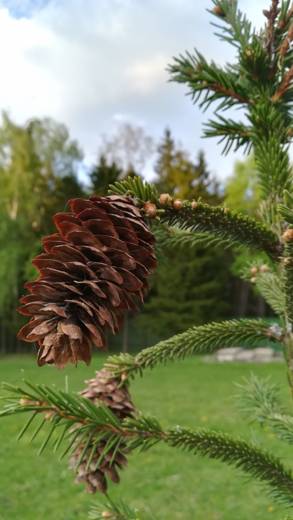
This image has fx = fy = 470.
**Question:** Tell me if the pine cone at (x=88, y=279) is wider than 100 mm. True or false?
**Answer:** False.

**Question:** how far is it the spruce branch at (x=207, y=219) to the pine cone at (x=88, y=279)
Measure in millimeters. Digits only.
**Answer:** 85

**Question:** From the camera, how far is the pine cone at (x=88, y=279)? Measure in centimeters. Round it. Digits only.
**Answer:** 21

